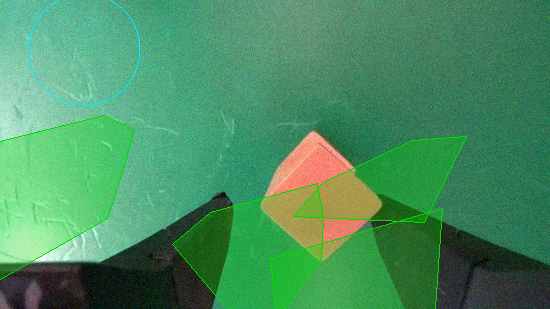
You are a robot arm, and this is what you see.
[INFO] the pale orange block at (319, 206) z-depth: 3.8 in.
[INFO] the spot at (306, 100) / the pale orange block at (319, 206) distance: 3.9 in.
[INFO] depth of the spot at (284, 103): 7.1 in.
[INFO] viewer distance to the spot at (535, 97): 6.8 in.
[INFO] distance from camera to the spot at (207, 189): 7.5 in.
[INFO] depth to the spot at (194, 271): 2.8 in.
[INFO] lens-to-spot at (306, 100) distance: 7.0 in.
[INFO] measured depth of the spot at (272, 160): 7.3 in.
